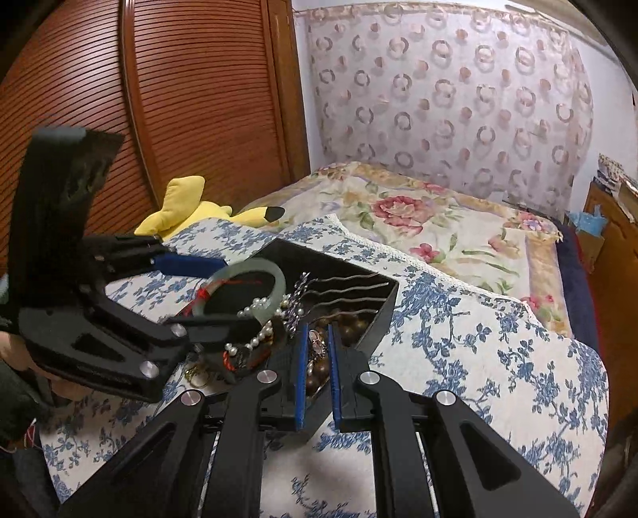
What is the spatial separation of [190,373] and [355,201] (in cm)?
98.2

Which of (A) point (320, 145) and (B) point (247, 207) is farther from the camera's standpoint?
(A) point (320, 145)

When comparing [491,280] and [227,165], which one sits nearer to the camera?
[491,280]

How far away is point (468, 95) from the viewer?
1154 millimetres

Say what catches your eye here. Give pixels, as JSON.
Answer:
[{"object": "bangle", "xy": [279, 285]}, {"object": "red cord", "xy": [205, 295]}]

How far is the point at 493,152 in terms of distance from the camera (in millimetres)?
1294

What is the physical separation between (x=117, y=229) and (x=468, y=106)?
2121 mm

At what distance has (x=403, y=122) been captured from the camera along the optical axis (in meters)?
1.56

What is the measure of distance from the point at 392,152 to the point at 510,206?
1067 mm

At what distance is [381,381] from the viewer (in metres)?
0.08

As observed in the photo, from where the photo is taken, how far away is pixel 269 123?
1.06 m

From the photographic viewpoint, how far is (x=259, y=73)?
0.87m

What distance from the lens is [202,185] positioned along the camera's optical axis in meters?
0.61

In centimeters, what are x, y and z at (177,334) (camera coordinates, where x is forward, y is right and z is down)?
(9.5, -6.3, 3.0)

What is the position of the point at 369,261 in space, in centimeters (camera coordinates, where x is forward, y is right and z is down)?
(67.4, 14.5, -2.0)

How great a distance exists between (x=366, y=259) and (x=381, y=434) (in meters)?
0.64

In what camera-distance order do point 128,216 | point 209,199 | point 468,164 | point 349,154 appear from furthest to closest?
point 349,154 → point 468,164 → point 209,199 → point 128,216

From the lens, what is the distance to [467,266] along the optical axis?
664 millimetres
